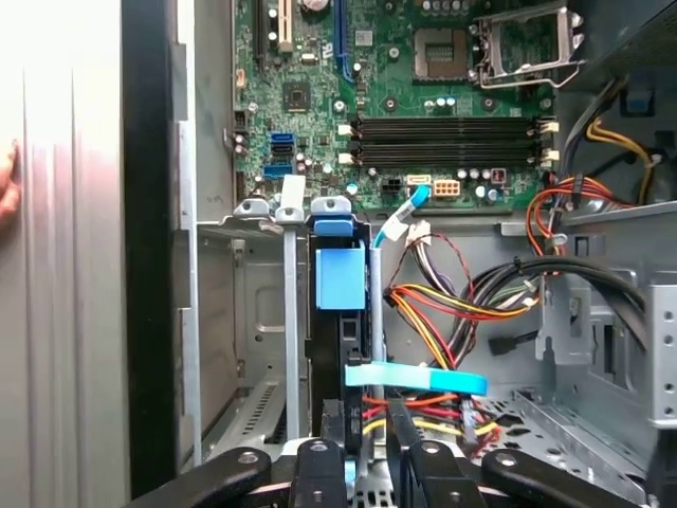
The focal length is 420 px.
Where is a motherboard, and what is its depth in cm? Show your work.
Pixel: (361, 97)
Edge pixels: (235, 106), (552, 106)
Span in pixels = 552 - 235 = 317 px
Actual span ~ 24.4 cm
Depth = focal length * actual span / span in pixels = 420 * 24.4 / 317 = 32.3 cm
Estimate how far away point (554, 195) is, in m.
0.314
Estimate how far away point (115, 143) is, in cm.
34.2
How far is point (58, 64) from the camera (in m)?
0.339
